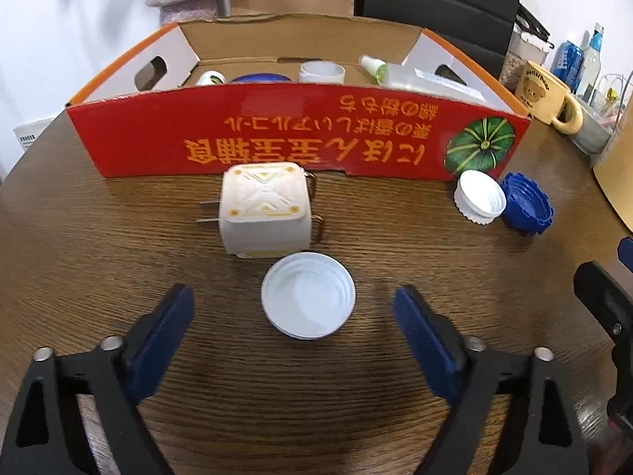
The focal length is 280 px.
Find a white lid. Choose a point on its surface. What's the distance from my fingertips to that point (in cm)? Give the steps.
Where the fingertips would meet: pixel (292, 281), depth ≈ 13.1 cm
White lid: pixel (308, 301), depth ≈ 11.2 cm
Ahead = object depth − fingertip depth = 11.2 − 13.1 = -1.9 cm
Right of the fingertips ≈ 0.7 cm
Down from the fingertips ≈ 0.4 cm
Straight-line distance = √(ahead² + right² + down²) = √((-1.9)² + 0.7² + 0.4²) = 2.1 cm
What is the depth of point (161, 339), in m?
0.074
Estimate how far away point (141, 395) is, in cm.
5.4
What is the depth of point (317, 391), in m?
0.100
